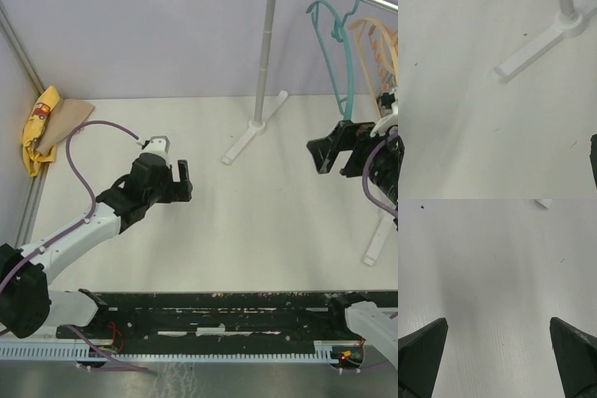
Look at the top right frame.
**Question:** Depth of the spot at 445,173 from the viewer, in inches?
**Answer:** about 23.1 in

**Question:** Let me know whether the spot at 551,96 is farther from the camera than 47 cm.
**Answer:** yes

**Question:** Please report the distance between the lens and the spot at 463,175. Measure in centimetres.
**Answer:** about 57.7 cm

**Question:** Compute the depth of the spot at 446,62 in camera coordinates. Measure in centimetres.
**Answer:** about 69.6 cm

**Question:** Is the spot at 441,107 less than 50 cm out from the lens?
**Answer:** no

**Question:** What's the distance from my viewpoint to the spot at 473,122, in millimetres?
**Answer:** about 618 mm

